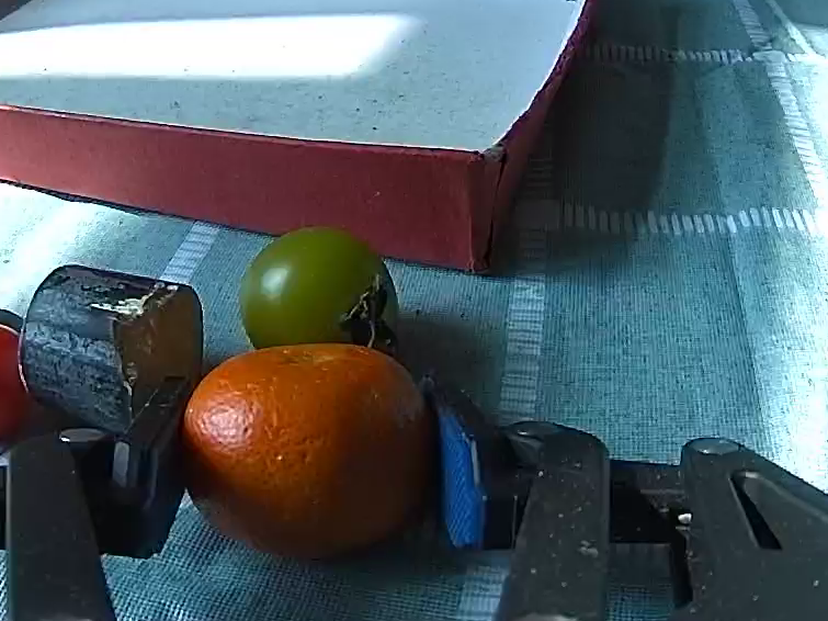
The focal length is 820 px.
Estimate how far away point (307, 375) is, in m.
0.12
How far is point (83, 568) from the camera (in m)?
0.07
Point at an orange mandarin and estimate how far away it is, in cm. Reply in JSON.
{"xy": [308, 449], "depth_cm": 10.9}
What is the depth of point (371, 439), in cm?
11.2
